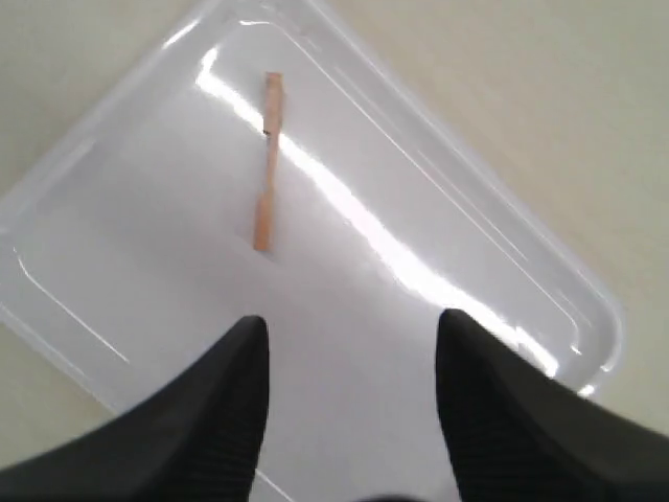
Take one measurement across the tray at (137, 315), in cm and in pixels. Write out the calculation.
Actual span ~ 22.3 cm
Edge pixels: (103, 100), (442, 444)
Span in the image = sqrt((442 - 103)**2 + (444 - 100)**2) = 483 px
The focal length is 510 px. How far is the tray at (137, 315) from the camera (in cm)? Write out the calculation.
Distance from the camera = focal length * actual span / span in the image = 510 * 22.3 / 483 = 23.5 cm
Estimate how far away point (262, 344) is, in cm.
11.0
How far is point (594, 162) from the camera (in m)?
0.250
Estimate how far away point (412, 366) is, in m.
0.248
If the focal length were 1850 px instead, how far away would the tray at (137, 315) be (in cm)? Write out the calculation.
Distance from the camera = focal length * actual span / span in the image = 1850 * 22.3 / 483 = 85.4 cm
